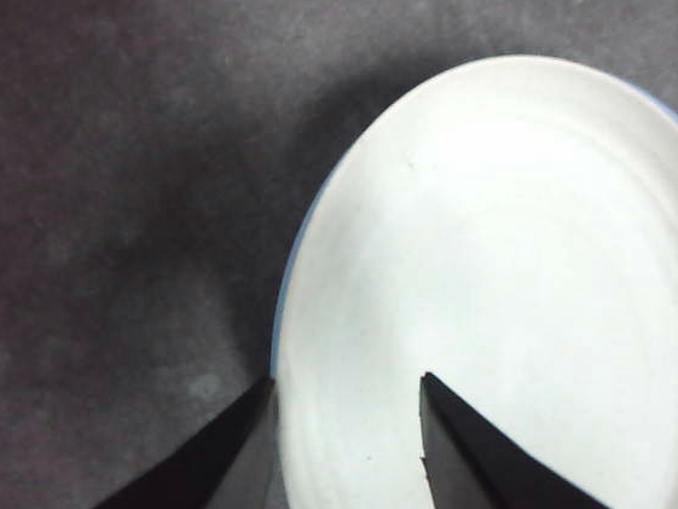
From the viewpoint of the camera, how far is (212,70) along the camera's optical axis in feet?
0.586

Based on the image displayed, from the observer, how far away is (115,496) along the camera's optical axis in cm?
7.7

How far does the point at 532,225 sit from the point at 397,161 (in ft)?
0.205

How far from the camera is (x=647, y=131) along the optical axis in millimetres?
201

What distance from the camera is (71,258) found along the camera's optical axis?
16.2cm

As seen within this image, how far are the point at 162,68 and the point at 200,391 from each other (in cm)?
10.1

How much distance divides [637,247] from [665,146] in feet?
0.126

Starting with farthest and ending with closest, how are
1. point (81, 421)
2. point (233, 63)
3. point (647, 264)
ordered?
point (647, 264)
point (233, 63)
point (81, 421)

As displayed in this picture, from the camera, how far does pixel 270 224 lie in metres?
0.180

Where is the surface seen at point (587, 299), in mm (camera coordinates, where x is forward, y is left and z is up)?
(206, -94, -17)

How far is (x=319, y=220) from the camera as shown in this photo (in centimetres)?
15.5

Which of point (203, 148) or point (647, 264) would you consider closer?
point (203, 148)

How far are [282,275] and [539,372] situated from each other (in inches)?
3.90

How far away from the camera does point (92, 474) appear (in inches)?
6.25

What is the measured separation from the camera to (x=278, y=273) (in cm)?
18.0

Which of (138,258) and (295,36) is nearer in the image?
(138,258)

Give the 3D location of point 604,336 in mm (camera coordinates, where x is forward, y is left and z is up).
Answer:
(207, -101, -31)

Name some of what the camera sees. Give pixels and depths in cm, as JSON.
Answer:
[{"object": "white plate", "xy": [510, 296], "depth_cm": 19.6}, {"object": "desk", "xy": [100, 210], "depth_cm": 16.6}]
